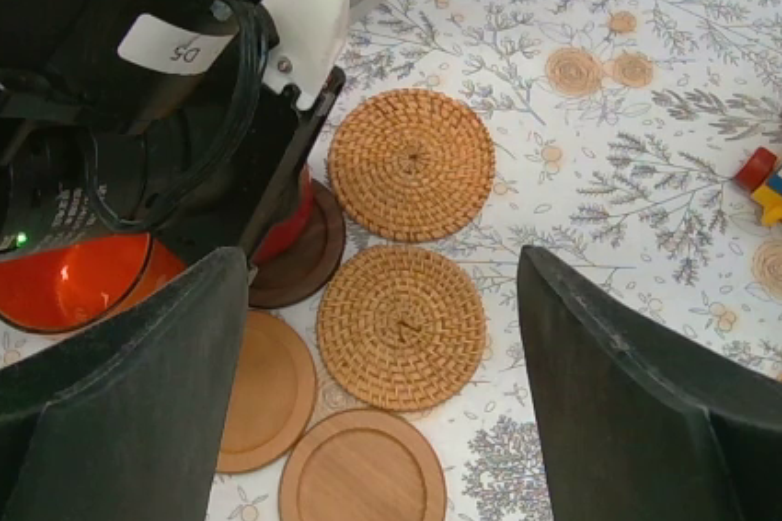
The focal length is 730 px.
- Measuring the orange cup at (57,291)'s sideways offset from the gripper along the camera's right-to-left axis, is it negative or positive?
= positive
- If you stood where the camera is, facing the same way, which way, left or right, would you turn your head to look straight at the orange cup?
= left
